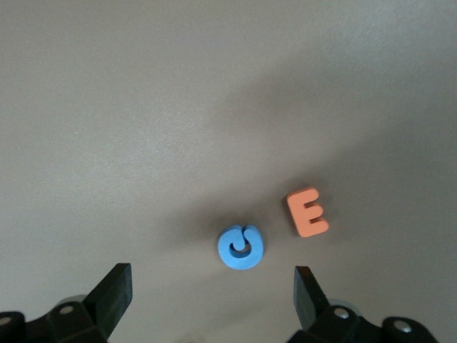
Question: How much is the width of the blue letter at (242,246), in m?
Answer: 0.033

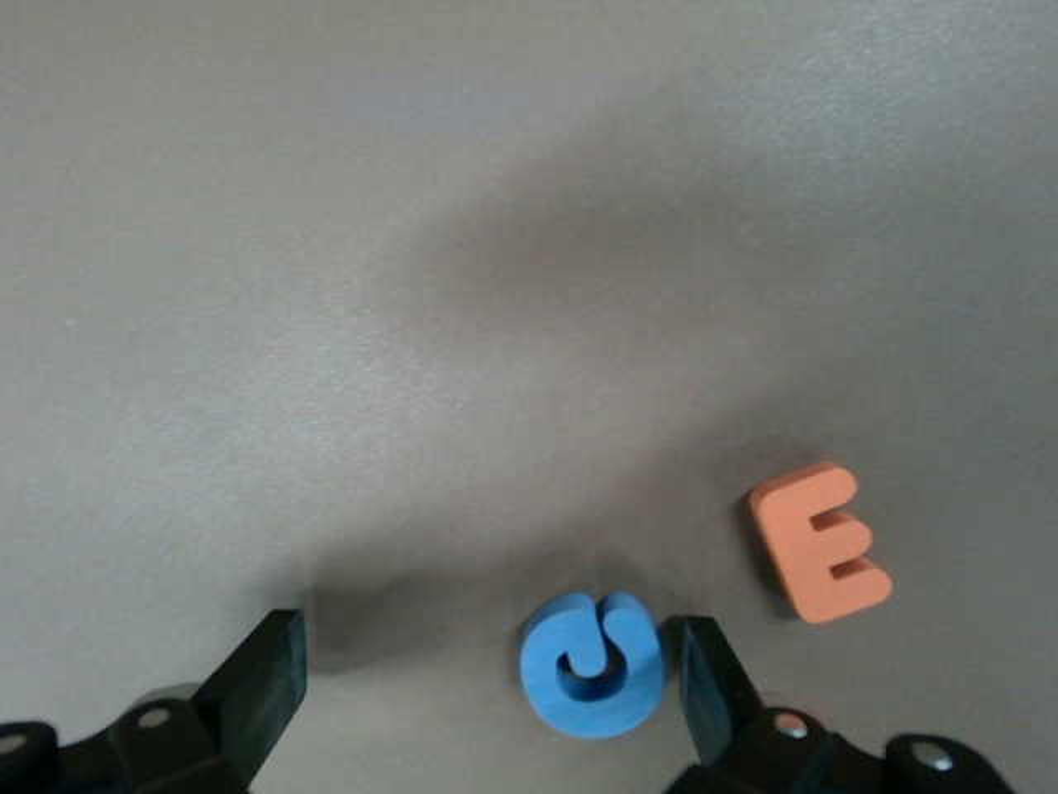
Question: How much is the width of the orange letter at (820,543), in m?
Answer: 0.021

